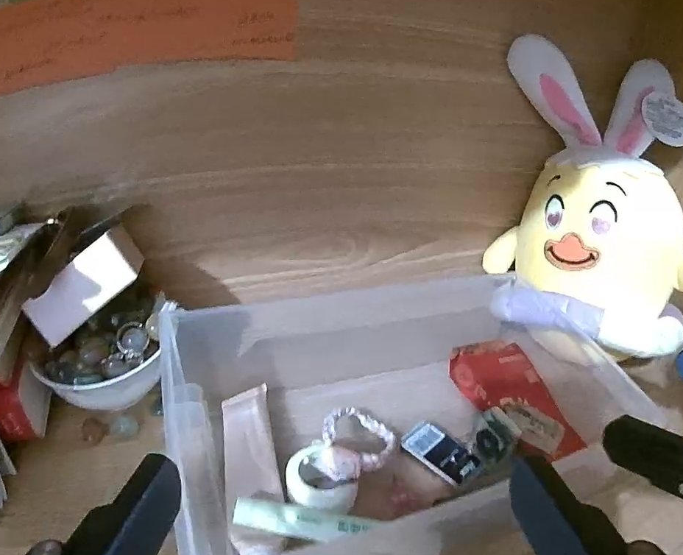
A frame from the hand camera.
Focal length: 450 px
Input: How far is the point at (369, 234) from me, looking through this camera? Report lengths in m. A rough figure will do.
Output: approximately 0.37 m
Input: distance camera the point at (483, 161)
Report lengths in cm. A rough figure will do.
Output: approximately 37 cm
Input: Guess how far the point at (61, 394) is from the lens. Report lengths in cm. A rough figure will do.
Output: approximately 23 cm
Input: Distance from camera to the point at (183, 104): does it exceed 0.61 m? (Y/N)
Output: N
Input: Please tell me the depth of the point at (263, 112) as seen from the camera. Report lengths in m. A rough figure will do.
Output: approximately 0.30 m
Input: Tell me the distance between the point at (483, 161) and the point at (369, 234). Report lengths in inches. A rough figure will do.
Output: approximately 5 in
